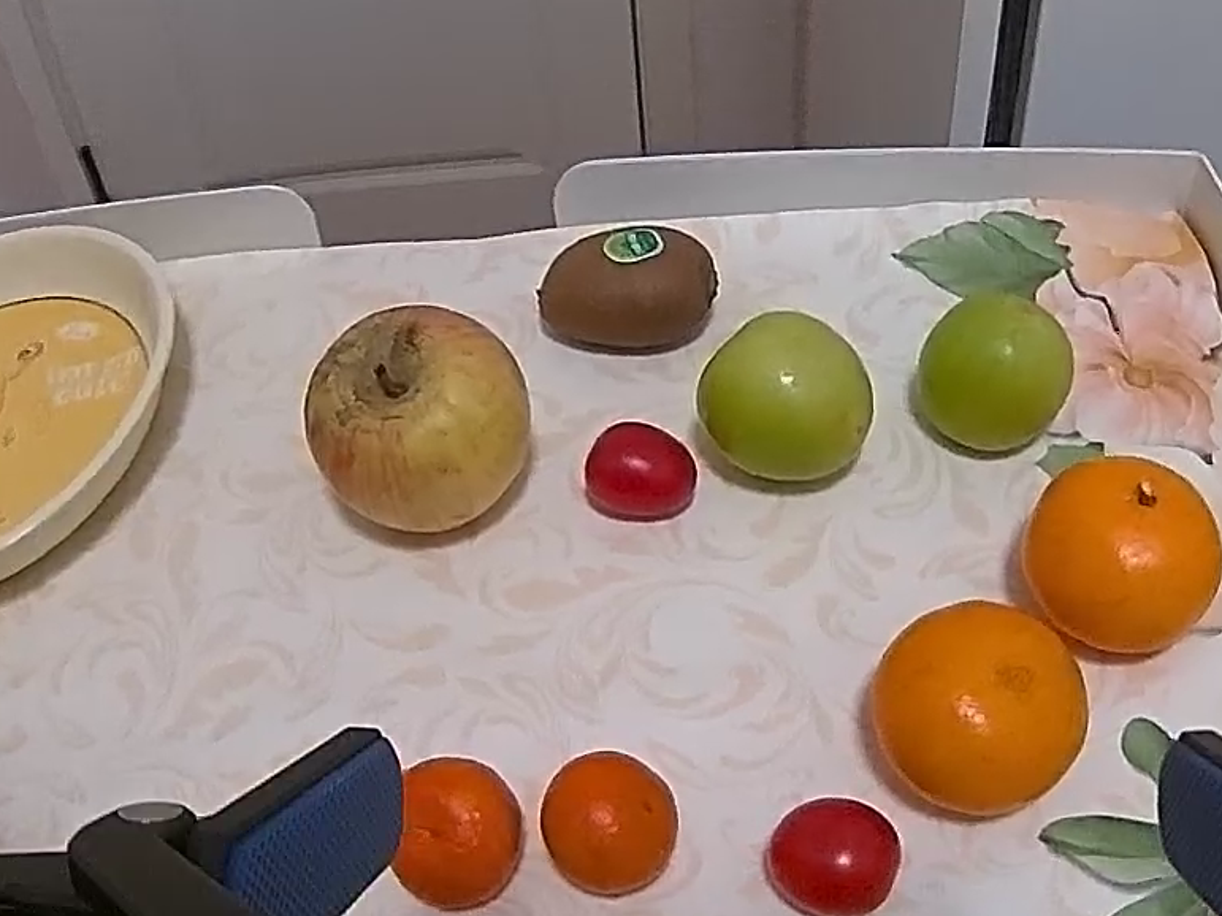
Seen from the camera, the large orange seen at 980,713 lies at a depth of 29 cm.
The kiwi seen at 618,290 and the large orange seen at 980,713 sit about 21 cm from each other.
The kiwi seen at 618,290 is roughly 5 cm across.
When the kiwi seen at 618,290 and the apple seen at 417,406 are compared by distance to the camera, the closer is the apple.
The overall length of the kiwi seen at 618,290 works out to 6 cm.
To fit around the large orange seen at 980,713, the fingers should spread 6 cm.
